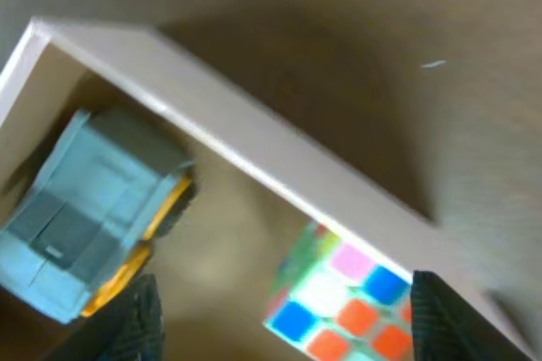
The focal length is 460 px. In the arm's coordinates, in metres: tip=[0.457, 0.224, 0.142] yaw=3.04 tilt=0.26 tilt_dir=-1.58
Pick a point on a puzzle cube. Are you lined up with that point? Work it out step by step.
Puzzle cube: pixel (339, 315)
Spot straight below the gripper: (282, 150)
Offset right in the picture ≈ 0.025 m
Offset up in the picture ≈ -0.058 m
Picture right, in the arm's axes = (cos(yaw), sin(yaw)) = (cos(3.04), sin(3.04)) = (-0.995, 0.101)
Picture up, in the arm's axes = (-sin(yaw), cos(yaw)) = (-0.101, -0.995)
Move = offset right × picture right + offset up × picture up = 0.025 × (-0.995, 0.101) + (-0.058) × (-0.101, -0.995) = (-0.019, 0.060) m
New position = tip + move = (0.457, 0.224) + (-0.019, 0.060) = (0.438, 0.284) m
Distance to move = √((-0.019)² + 0.060²) = 0.063 m
Lined up (within 0.02 m)? 0.063 ≥ 0.02, so no
